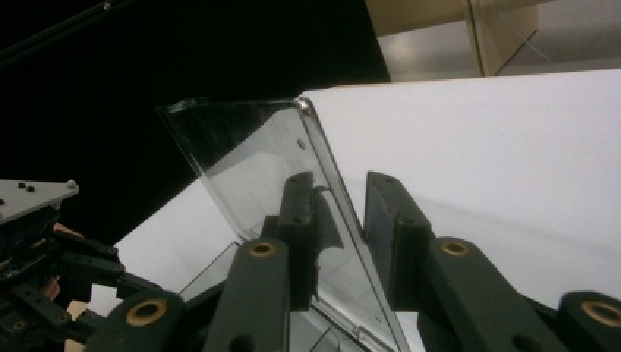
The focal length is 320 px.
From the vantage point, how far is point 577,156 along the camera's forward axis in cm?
24.0

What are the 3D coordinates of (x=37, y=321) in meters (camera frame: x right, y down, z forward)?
(-0.182, 0.097, 0.211)

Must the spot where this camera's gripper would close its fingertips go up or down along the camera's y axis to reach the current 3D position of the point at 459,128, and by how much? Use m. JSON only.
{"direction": "up", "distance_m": 0.056}

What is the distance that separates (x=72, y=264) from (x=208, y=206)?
0.192 m

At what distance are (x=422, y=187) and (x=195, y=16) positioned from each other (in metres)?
0.964

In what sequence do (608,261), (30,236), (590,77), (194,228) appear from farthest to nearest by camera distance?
(194,228) → (590,77) → (30,236) → (608,261)

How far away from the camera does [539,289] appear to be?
0.599ft

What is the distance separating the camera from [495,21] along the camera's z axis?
1622mm

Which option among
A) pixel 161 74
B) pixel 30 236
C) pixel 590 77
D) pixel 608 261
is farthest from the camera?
pixel 161 74

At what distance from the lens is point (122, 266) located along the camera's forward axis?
0.867ft

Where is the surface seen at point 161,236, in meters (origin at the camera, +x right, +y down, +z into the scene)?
(-0.201, 0.083, 0.430)

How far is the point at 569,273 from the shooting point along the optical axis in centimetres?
18.2

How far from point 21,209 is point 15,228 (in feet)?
0.051

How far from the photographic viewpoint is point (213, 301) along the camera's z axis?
65mm

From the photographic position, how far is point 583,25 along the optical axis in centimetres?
166.2

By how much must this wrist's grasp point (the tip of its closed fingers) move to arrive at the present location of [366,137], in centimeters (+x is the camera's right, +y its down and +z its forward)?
(6.2, -5.4, 28.5)

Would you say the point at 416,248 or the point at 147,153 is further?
the point at 147,153

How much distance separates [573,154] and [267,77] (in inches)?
40.41

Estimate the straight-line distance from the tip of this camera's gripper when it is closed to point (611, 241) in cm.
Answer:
18.6

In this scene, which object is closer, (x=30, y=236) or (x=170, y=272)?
(x=30, y=236)

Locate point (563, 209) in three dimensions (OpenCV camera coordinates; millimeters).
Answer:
(171, 22, 213)

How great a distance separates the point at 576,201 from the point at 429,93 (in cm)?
24.0

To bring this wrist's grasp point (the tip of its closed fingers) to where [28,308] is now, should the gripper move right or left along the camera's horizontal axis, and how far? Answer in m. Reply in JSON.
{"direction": "left", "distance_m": 0.198}

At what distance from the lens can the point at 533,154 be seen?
10.22 inches

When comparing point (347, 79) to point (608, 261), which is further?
point (347, 79)

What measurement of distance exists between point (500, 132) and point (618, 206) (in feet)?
0.382

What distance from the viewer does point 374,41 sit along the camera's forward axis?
4.547 ft
